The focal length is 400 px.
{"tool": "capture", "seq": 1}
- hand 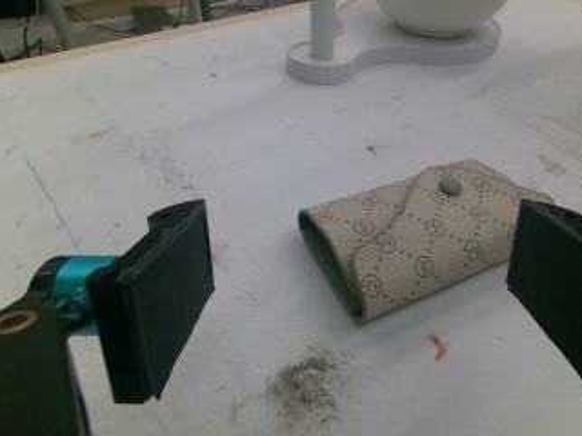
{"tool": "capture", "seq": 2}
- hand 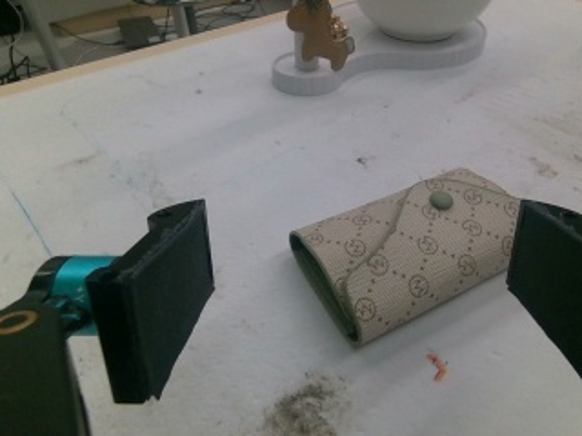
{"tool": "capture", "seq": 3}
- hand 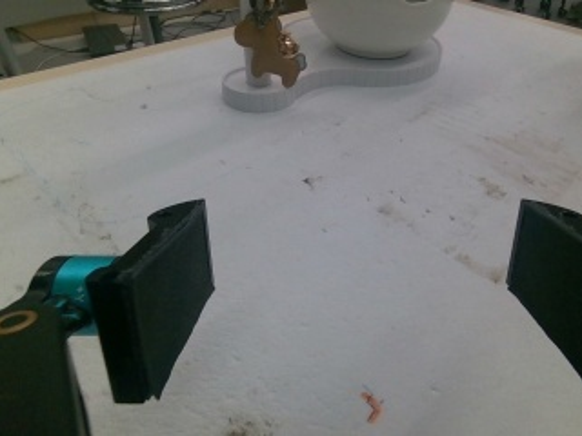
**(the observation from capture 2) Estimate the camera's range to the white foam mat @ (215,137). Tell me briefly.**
Somewhere near 27.9 cm.

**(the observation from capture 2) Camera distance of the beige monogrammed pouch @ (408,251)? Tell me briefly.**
Roughly 15.6 cm.

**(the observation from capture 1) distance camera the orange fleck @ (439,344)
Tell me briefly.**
15.5 cm, roughly.

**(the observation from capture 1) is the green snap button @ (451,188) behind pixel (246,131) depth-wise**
no

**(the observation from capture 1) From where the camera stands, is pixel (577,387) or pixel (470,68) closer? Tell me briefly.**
Should be pixel (577,387).

